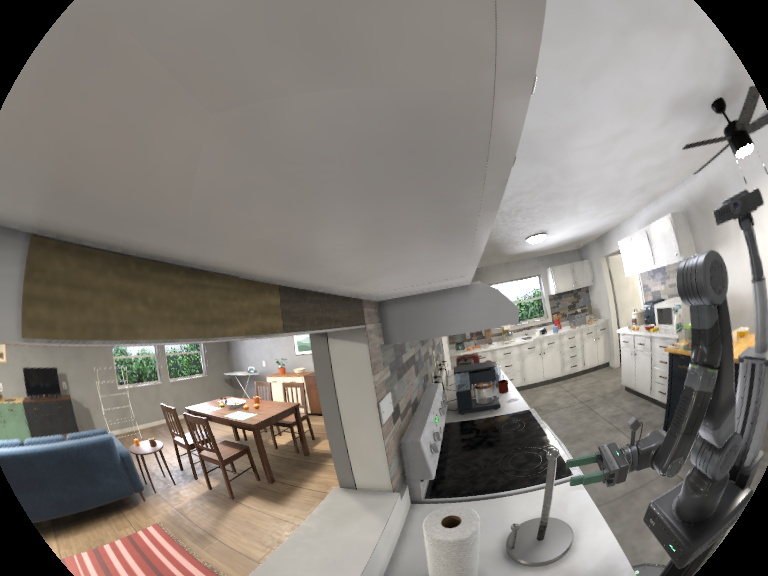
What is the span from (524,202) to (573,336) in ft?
10.331

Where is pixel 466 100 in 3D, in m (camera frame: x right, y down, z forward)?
(0.034, -0.078, 0.082)

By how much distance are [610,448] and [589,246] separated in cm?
498.8

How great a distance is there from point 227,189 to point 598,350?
5275 millimetres

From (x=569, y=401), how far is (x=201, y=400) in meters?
7.230

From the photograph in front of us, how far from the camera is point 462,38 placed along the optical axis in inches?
2.04

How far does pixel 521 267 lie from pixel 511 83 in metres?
5.208

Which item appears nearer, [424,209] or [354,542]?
[424,209]

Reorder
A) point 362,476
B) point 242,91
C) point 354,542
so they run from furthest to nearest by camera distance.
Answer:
1. point 362,476
2. point 354,542
3. point 242,91

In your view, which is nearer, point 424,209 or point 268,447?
point 424,209

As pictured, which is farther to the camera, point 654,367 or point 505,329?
point 505,329

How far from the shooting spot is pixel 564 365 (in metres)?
3.562

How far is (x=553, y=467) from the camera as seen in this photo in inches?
14.52

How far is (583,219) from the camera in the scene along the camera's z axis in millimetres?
2392

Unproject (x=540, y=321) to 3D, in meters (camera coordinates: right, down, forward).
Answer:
(3.063, 0.656, 4.319)

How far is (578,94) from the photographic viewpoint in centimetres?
66.1

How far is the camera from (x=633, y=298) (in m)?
3.094

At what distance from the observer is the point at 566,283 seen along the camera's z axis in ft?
12.935

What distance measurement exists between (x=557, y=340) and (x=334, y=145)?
477.5cm

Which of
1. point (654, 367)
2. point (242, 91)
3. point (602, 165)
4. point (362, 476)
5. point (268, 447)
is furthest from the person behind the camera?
point (268, 447)

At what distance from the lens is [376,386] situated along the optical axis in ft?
2.202

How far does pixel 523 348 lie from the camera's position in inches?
150.84

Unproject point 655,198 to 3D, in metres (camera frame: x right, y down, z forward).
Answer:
(3.258, -1.074, 1.657)
